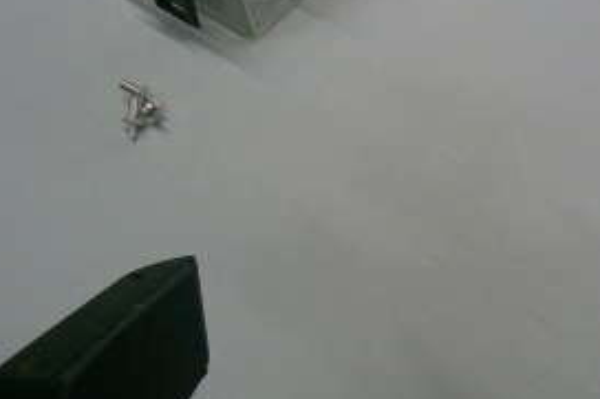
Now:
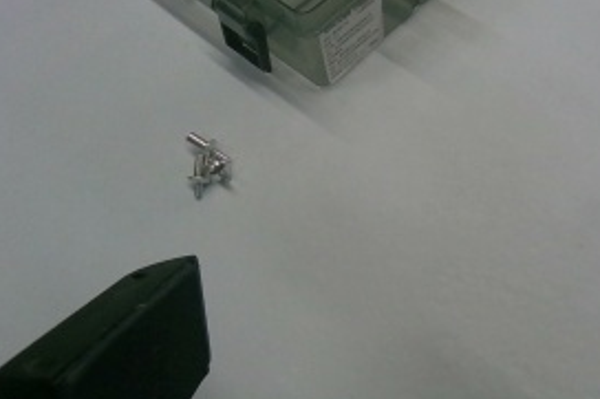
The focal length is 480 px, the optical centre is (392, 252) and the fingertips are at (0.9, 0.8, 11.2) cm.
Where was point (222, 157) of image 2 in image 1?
[155, 102]
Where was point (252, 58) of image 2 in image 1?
[181, 15]
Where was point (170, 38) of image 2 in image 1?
[103, 4]
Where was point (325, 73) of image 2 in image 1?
[248, 24]
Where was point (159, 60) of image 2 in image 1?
[92, 23]
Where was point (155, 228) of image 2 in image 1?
[92, 168]
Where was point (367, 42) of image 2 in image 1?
out of view
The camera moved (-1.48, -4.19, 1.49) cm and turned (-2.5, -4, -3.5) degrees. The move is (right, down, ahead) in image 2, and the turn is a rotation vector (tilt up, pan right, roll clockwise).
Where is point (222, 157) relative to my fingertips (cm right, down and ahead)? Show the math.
Same point in image 1: (155, 102)
Lens distortion: small
With the camera's turn undone = (155, 102) rotated by (2.5, 4, 3.5) degrees = (202, 71)
Disparity in y = 71 - 157 = -86 px
Pixels from centre = 71 - 252 = -181 px
Depth = (focal length * move down - pixels from centre * move ahead) / disparity = (480 * (-4.19) - (-181) * 1.49) / (-86) = (-2011.2 - (-269.69)) / (-86) = -1741.51 / (-86) = 20.3 cm
Right of the camera = (x - centre x) * depth / focal length = (222 - 392) * 20.3 / 480 = -7.2 cm
Down from the camera = (y - centre y) * depth / focal length = (157 - 252) * 20.3 / 480 = -4.0 cm
From the fingertips = (right, down, depth) - fingertips = (-7.2, -4.0, 20.3) - (0.9, 0.8, 11.2) = (-8.1, -4.8, 9.1) cm
Would closing now pinch that exact spot? no
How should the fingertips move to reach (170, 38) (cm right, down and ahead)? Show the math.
Same point in image 1: (103, 4)
Lens distortion: small
With the camera's turn undone = (103, 4) rotated by (2.5, 4, 3.5) degrees = (156, -29)
Disparity in y = -29 - 38 = -67 px
Pixels from centre = -29 - 252 = -281 px
Depth = (focal length * move down - pixels from centre * move ahead) / disparity = (480 * (-4.19) - (-281) * 1.49) / (-67) = (-2011.2 - (-418.69)) / (-67) = -1592.51 / (-67) = 23.8 cm
Right of the camera ≈ -11.1 cm
Down from the camera ≈ -10.7 cm
From the fingertips = (right, down, depth) - fingertips = (-11.1, -10.7, 23.8) - (0.9, 0.8, 11.2) = (-12.0, -11.5, 12.6) cm
Would closing now pinch that exact spot? no
